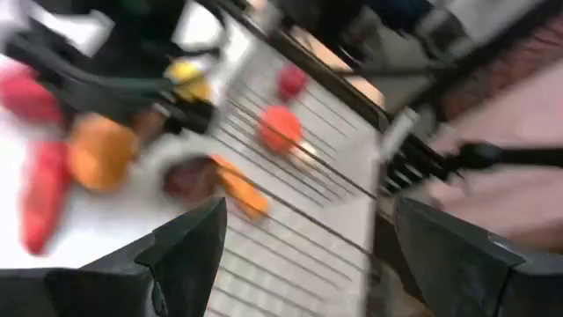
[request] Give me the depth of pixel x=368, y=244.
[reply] about 55.4 cm
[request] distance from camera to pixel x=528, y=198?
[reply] about 195.3 cm
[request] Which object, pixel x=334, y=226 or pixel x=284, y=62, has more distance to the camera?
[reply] pixel x=284, y=62
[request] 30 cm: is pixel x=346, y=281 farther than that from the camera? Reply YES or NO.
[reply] YES
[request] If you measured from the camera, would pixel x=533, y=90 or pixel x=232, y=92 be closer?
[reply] pixel x=232, y=92
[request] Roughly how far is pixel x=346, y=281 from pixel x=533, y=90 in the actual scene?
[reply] about 270.8 cm
